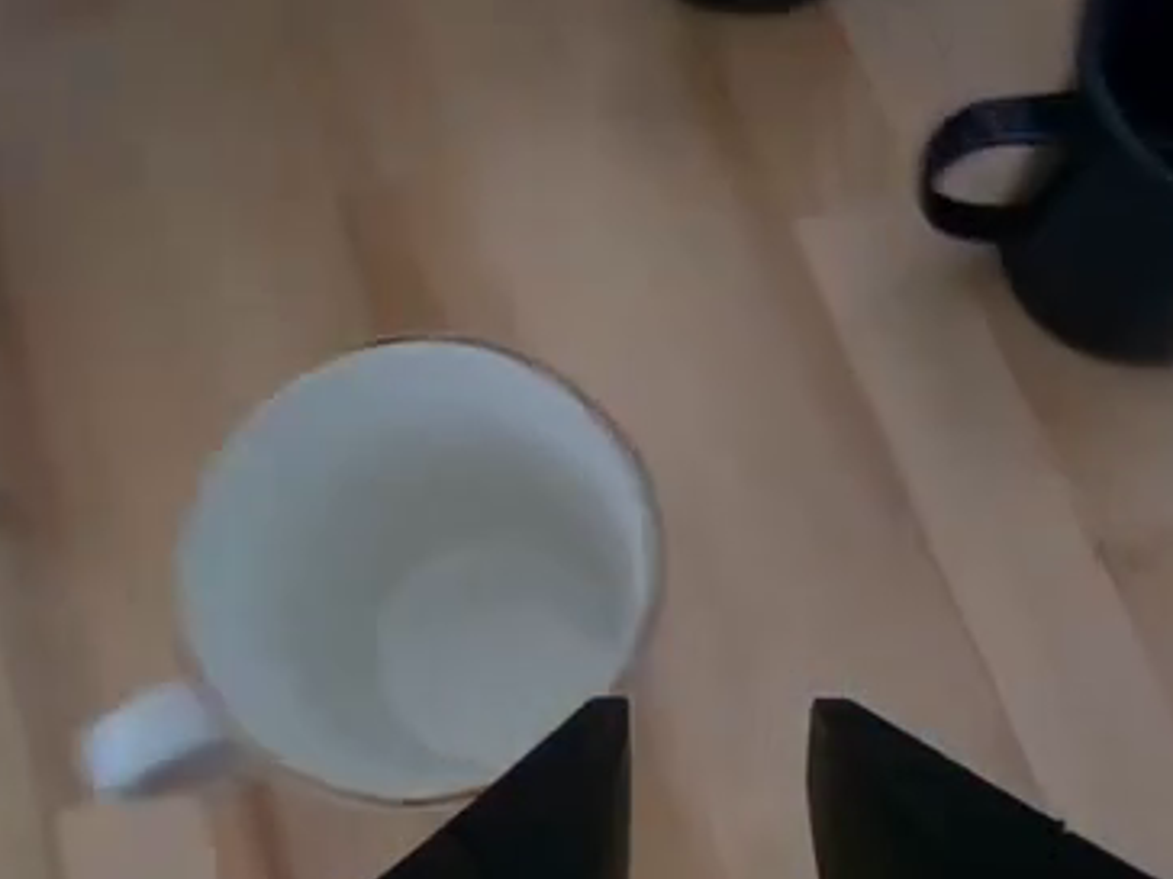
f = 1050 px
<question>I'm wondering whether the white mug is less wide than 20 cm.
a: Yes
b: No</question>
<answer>a</answer>
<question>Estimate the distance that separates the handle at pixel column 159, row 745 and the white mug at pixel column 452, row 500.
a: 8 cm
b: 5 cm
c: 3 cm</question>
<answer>a</answer>
